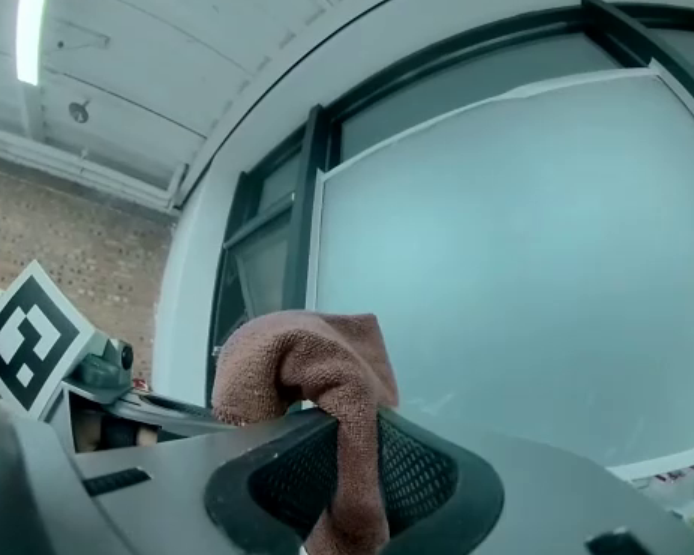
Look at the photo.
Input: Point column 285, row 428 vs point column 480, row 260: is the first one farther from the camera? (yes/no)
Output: no
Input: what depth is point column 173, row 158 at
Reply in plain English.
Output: From where the picture was taken, point column 173, row 158 is about 1.765 m away.
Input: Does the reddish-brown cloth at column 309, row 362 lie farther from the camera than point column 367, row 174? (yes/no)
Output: no
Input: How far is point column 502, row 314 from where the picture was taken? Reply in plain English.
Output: The distance between the camera and point column 502, row 314 comes out to 0.500 m.
